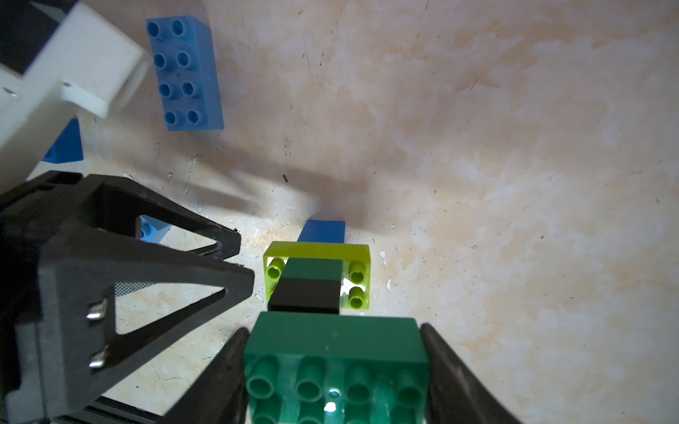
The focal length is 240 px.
Between point x=431, y=65 and point x=241, y=342, the nearer to the camera turns out to be point x=241, y=342.
Comparing point x=233, y=380 and point x=505, y=84, the smaller distance from the camera belongs to point x=233, y=380.
Taking depth into account, point x=431, y=65 and point x=241, y=342 are 179 mm apart.
